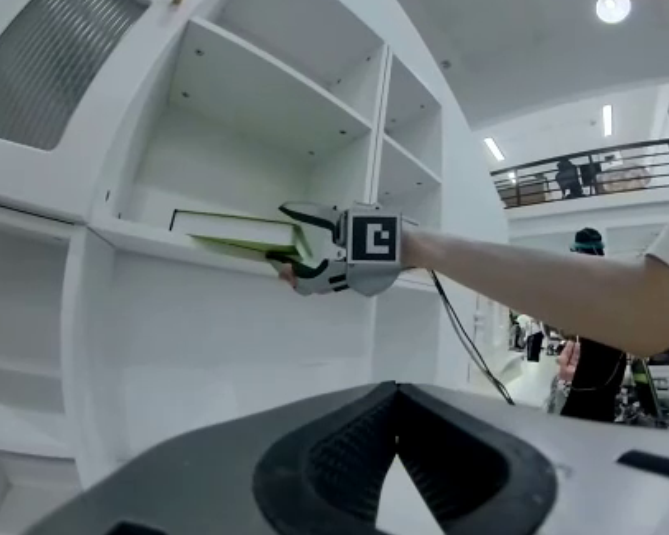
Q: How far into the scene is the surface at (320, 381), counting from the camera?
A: About 68.3 centimetres from the camera.
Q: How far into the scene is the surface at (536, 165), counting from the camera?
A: About 349.1 centimetres from the camera.
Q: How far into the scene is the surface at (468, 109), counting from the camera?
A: About 378.0 centimetres from the camera.
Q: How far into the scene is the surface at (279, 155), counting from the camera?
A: About 62.9 centimetres from the camera.
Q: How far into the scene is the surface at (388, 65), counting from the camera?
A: About 53.4 centimetres from the camera.
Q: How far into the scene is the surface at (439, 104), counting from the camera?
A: About 69.2 centimetres from the camera.
